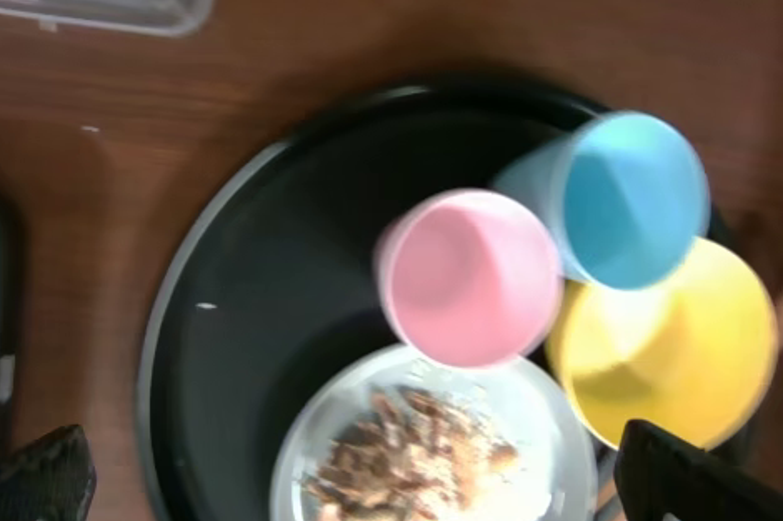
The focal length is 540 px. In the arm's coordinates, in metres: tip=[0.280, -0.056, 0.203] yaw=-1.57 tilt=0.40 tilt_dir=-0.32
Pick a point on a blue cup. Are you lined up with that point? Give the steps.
Blue cup: at (612, 183)
Spot straight below the gripper: (308, 292)
Gap right in the image: about 0.144 m
Gap up in the image: about 0.059 m
Image right, in the arm's axes = (cos(yaw), sin(yaw)) = (cos(-1.57), sin(-1.57)) = (0.001, -1.000)
Image up, in the arm's axes = (-sin(yaw), cos(yaw)) = (1.000, 0.001)
Move = gap right * image right + gap up * image up = 0.144 * (0.001, -1.000) + 0.059 * (1.000, 0.001) = (0.059, -0.144) m
Goal = tip + move = (0.280, -0.056) + (0.059, -0.144) = (0.339, -0.200) m
Length of the move = sqrt(0.059^2 + (-0.144)^2) = 0.156 m
Lined up (within 0.02 m)? 0.156 >= 0.02, so no
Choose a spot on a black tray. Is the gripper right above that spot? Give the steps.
Black tray: at (267, 317)
Spot straight below the gripper: (308, 292)
Gap right in the image: about -0.023 m
Gap up in the image: about -0.014 m
Image right, in the arm's axes = (cos(yaw), sin(yaw)) = (cos(-1.57), sin(-1.57)) = (0.001, -1.000)
Image up, in the arm's axes = (-sin(yaw), cos(yaw)) = (1.000, 0.001)
Move = gap right * image right + gap up * image up = -0.023 * (0.001, -1.000) + (-0.014) * (1.000, 0.001) = (-0.014, 0.023) m
Goal = tip + move = (0.280, -0.056) + (-0.014, 0.023) = (0.266, -0.033) m
Length of the move = sqrt((-0.014)^2 + 0.023^2) = 0.027 m
Lined up (within 0.02 m)? 0.027 >= 0.02, so no
